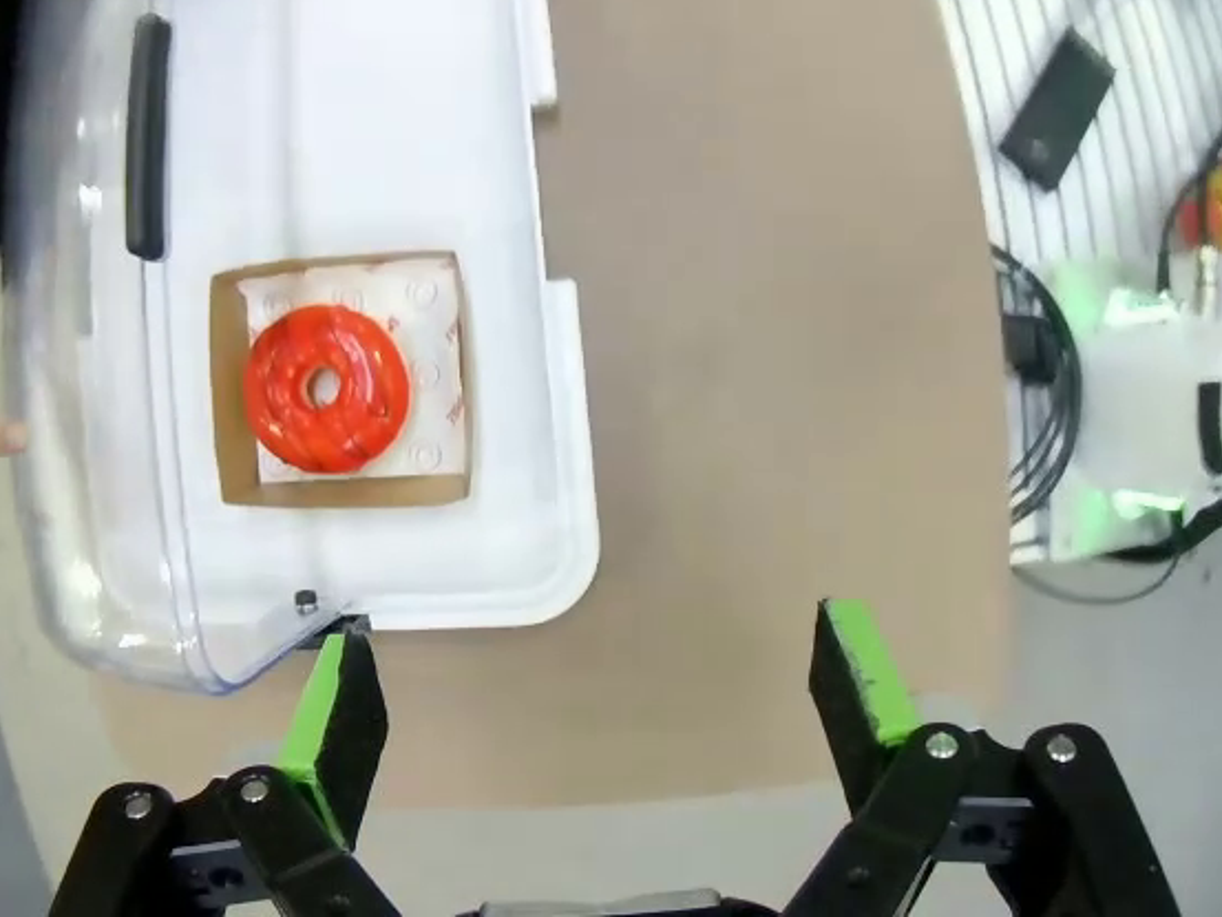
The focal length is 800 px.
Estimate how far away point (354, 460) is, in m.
0.41
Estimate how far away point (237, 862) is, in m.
0.09
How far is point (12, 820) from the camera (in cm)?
151.3
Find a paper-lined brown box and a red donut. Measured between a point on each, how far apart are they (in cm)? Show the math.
Paper-lined brown box: pixel (405, 292), depth ≈ 43.4 cm
Red donut: pixel (332, 436), depth ≈ 40.9 cm
Gap in the image plane ≈ 8.5 cm
Depth gap = 43.4 - 40.9 = 2.5 cm
Straight-line distance = sqrt(gap in the image plane^2 + depth gap^2) = sqrt(8.5^2 + 2.5^2) = 8.9 cm
